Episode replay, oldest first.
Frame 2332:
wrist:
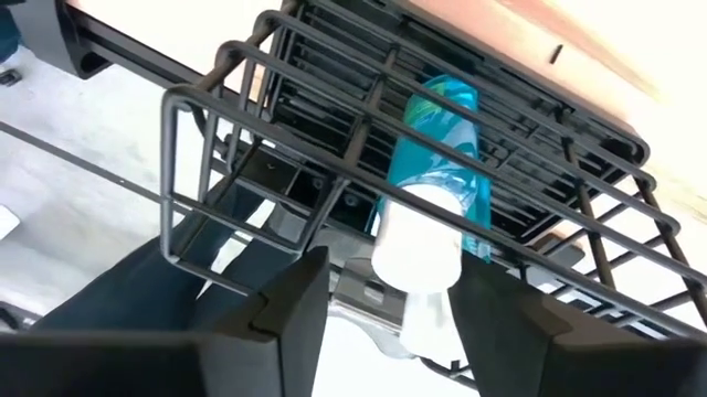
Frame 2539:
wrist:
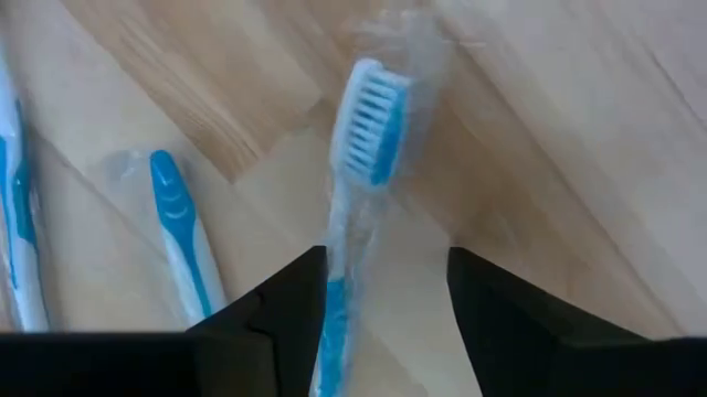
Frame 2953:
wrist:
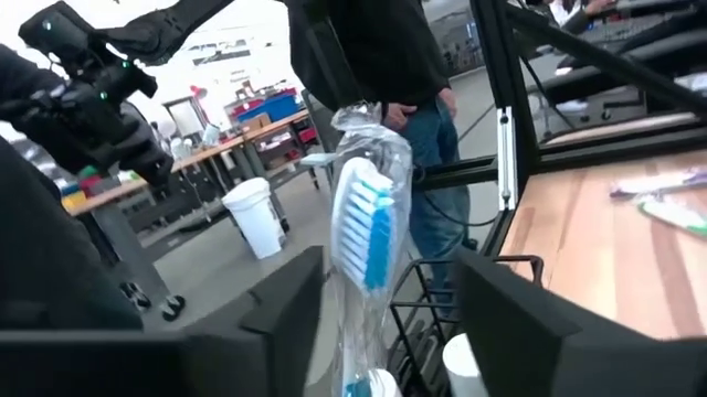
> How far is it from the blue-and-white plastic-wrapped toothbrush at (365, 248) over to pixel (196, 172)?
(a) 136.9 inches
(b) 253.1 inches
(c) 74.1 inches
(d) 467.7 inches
a
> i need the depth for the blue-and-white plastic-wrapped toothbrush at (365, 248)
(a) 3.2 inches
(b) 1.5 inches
a
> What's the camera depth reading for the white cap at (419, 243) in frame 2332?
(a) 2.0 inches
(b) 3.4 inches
b
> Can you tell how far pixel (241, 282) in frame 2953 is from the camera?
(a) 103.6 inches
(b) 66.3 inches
a
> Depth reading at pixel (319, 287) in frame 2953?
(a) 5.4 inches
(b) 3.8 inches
b
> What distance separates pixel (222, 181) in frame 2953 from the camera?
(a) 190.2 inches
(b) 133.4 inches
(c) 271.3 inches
b
